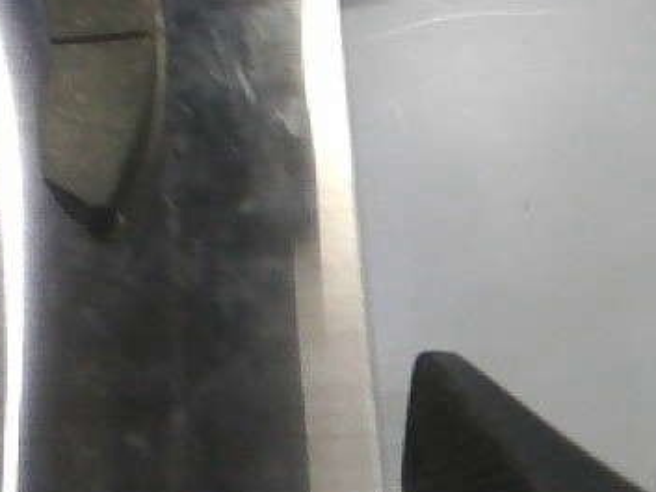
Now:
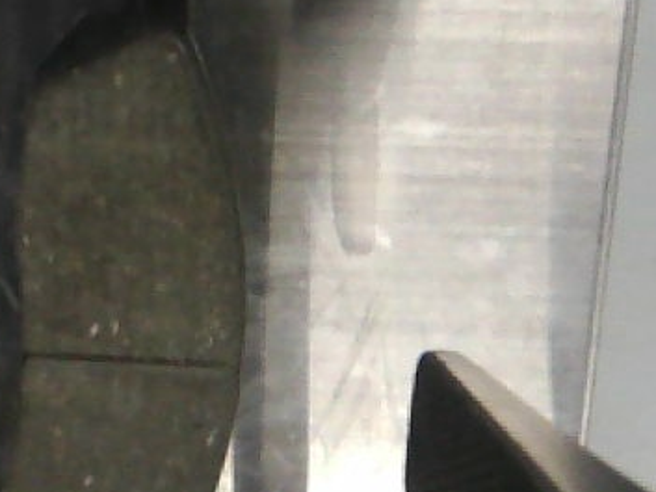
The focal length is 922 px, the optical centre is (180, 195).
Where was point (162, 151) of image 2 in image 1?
out of view
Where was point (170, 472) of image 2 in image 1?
[118, 88]
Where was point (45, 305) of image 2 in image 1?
[56, 18]
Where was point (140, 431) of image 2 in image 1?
[103, 70]
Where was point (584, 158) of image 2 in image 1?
out of view
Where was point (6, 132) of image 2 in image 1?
out of view
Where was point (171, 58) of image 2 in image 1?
out of view
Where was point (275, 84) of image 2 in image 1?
out of view
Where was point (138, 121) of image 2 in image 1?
out of view
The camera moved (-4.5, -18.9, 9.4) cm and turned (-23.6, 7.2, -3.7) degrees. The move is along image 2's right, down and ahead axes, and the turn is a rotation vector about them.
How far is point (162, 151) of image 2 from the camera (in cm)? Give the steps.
Match in image 1: out of view, so can't triangulate
Estimated depth ≈ 13.7 cm
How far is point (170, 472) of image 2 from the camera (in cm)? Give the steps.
Match in image 1: (118, 88)
Lens distortion: small
Without the rotation = (118, 88) rotated by (23.6, -7.2, 3.7) degrees = (2, -357)
Parallax in y = -357 - 472 = -829 px
Pixels from centre = -357 - 195 = -552 px
Depth = (focal length × move down - pixels from centre × move ahead) / parallax = (922 × (-18.9) - (-552) × 9.4) / (-829) = (-17425.8 - (-5188.8)) / (-829) = -12237 / (-829) = 14.8 cm
